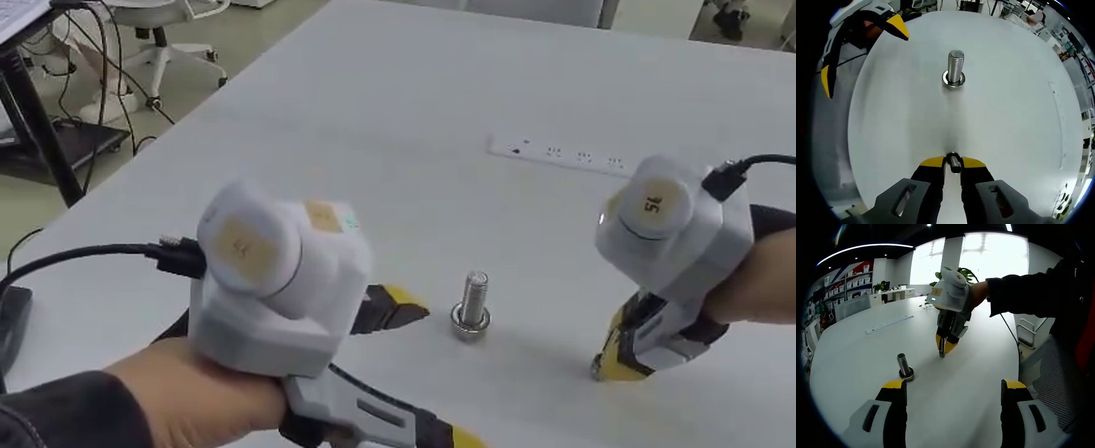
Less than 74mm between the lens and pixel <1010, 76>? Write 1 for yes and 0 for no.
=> 0
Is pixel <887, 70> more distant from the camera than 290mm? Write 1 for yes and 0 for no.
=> 0
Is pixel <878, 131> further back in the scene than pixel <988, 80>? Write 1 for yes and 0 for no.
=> 0
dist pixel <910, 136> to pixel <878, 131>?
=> 63mm or so.
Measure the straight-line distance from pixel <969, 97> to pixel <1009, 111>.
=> The distance is about 77mm.
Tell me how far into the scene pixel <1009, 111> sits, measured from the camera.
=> The depth is 152mm.
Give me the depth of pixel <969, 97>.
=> I'd estimate 156mm.
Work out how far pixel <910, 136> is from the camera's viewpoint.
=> Maybe 138mm.
